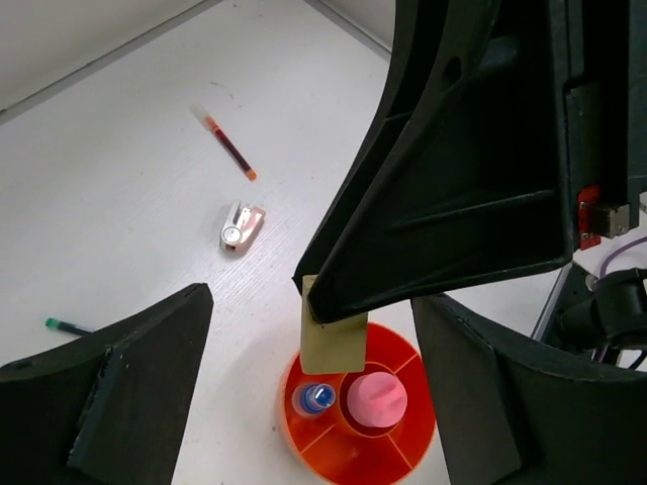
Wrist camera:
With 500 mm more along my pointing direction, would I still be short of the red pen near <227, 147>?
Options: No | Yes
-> No
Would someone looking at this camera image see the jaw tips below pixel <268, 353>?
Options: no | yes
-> no
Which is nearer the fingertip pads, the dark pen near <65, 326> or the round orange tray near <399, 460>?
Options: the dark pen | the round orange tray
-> the round orange tray
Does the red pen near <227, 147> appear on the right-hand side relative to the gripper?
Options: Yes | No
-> No
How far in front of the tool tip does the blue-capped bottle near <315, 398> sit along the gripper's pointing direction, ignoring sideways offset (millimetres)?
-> 18 mm
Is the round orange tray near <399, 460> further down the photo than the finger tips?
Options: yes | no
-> yes
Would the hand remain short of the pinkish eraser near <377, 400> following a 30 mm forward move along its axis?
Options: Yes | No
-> No
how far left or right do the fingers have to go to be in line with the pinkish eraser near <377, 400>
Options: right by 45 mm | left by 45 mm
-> right by 45 mm
